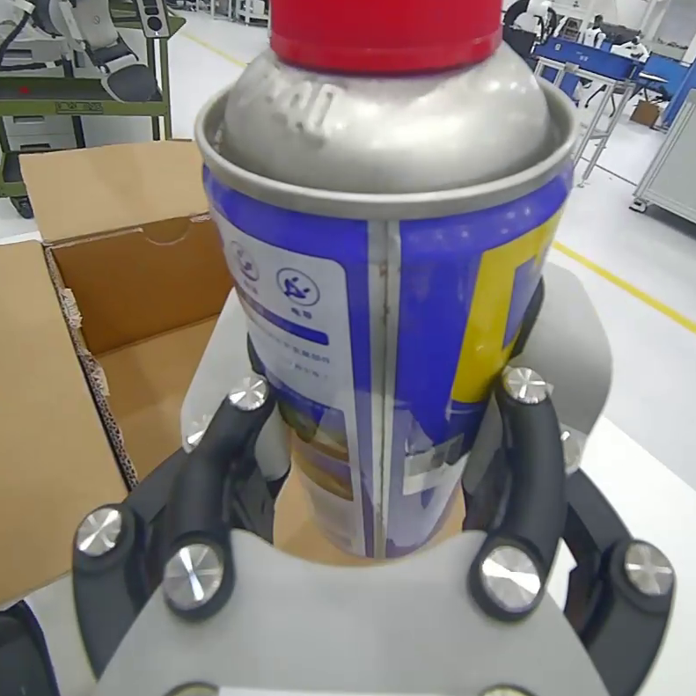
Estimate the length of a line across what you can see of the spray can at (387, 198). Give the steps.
True size ~ 5.7 cm
Opposite edges: (208, 198), (566, 198)
Size in pixels = 566 - 208 = 358 px
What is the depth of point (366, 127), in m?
0.06
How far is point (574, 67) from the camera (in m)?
2.77
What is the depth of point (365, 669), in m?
0.05
